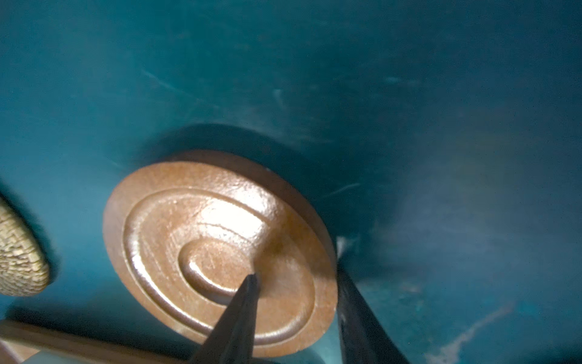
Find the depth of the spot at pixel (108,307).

about 14.2cm

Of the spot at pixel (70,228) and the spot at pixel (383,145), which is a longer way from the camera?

the spot at pixel (70,228)

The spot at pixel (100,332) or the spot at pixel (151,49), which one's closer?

the spot at pixel (151,49)

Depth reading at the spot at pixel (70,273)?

about 13.3cm

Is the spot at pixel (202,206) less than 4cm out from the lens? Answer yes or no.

no

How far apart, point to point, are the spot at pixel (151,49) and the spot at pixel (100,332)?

about 20.8cm

